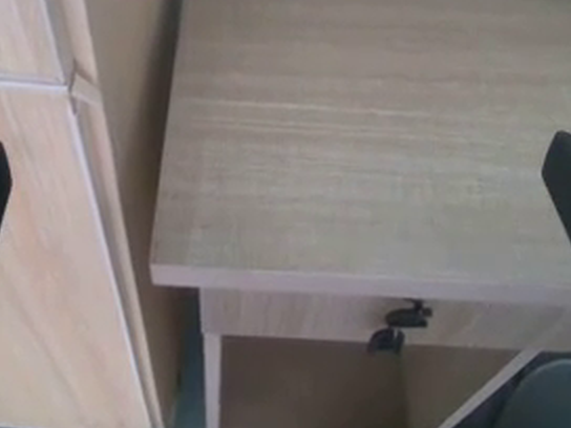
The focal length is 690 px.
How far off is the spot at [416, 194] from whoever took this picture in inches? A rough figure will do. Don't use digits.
eighteen inches
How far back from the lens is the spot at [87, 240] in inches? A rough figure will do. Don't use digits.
nineteen inches
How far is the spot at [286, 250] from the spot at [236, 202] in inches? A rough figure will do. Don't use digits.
two inches
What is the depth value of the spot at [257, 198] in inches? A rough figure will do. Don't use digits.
eighteen inches
